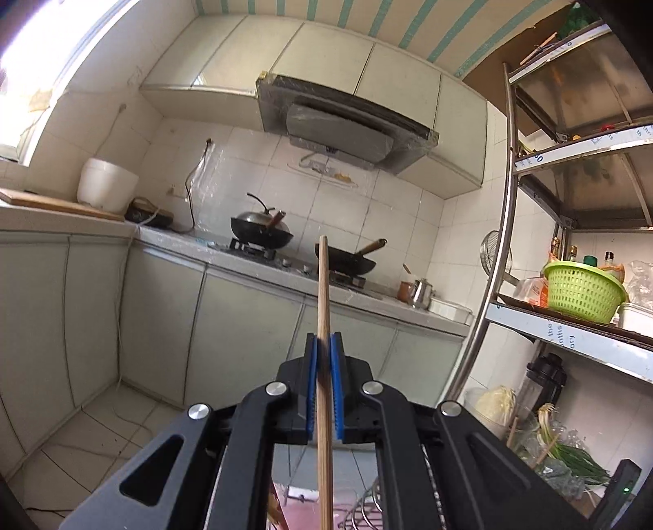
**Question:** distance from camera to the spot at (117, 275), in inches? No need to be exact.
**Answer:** 30 in or so.

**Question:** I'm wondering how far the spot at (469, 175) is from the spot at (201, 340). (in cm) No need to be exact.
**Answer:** Roughly 156 cm in a straight line.

